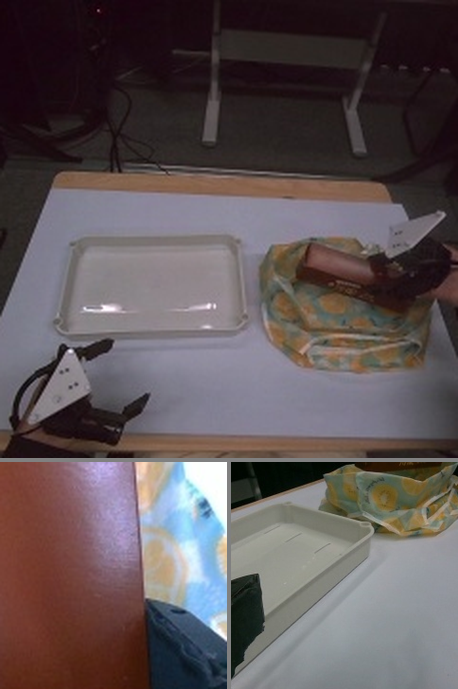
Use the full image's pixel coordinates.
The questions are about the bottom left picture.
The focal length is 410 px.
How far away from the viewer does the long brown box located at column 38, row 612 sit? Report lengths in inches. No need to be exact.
I'd estimate 3 inches.
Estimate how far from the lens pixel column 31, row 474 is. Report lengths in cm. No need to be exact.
Close to 9 centimetres.
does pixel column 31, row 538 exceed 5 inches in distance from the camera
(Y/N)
N.
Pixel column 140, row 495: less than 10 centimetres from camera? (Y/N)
N.
